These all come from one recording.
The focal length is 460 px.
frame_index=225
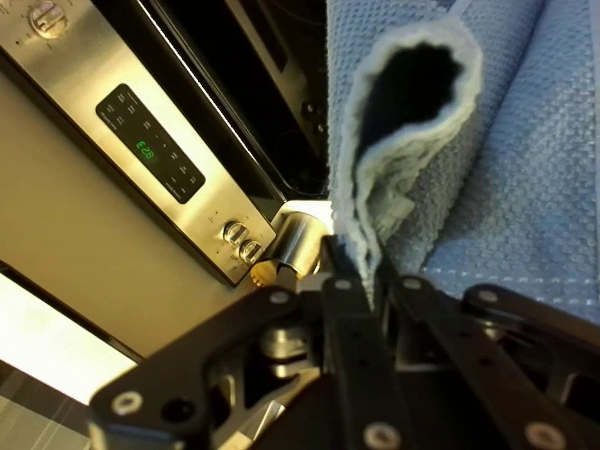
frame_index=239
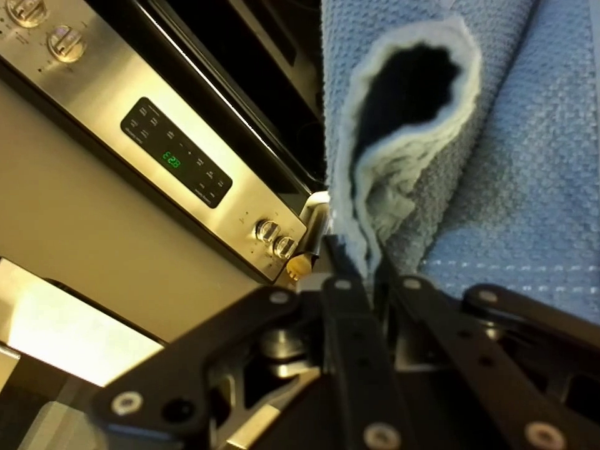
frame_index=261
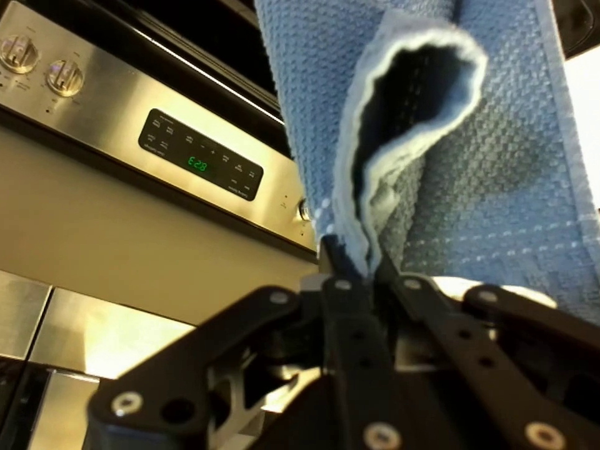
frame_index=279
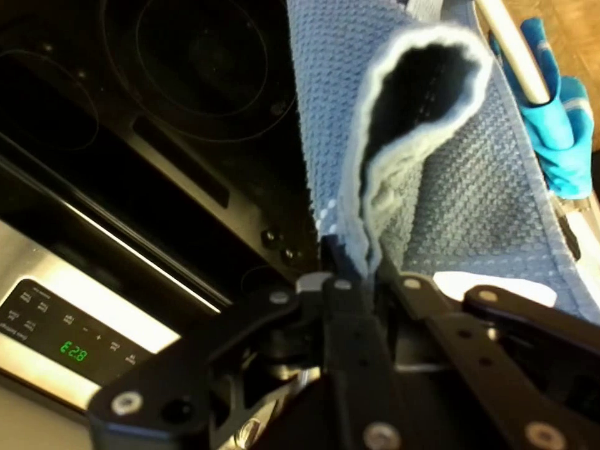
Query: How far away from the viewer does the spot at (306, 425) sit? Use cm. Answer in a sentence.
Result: The camera sees the spot at (306, 425) at a depth of 8.3 cm.
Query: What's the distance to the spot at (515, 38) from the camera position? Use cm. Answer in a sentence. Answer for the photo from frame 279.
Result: From the lens, the spot at (515, 38) is about 51.8 cm away.
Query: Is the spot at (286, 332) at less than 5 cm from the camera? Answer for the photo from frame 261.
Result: no
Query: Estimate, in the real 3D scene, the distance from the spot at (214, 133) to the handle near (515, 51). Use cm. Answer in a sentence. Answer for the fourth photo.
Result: The 3D distance between the spot at (214, 133) and the handle near (515, 51) comes to 35.9 cm.
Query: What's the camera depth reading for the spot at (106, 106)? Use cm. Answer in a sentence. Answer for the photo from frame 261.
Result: The camera sees the spot at (106, 106) at a depth of 70.9 cm.
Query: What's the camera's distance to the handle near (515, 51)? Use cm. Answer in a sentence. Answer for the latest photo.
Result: Measured from the camera, the handle near (515, 51) is 52.6 cm away.
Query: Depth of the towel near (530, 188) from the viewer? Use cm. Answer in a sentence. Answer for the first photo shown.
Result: The range from the camera to the towel near (530, 188) is 17.0 cm.
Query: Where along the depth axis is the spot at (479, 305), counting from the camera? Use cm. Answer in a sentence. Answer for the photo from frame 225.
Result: The z-distance from the camera to the spot at (479, 305) is 12.3 cm.
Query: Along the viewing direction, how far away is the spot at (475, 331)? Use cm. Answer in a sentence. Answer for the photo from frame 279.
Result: Seen from the camera, the spot at (475, 331) lies at a depth of 10.4 cm.
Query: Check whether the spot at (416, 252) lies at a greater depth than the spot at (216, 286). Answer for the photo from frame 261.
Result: no
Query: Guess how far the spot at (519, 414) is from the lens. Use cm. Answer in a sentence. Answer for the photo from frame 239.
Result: In camera coordinates, the spot at (519, 414) has a depth of 7.6 cm.
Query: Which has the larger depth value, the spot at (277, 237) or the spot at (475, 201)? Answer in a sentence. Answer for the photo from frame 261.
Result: Between the spot at (277, 237) and the spot at (475, 201), the greater distance from the camera belongs to the spot at (277, 237).
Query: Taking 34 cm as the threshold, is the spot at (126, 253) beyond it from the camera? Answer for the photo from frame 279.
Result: yes
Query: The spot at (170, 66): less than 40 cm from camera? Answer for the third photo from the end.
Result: no
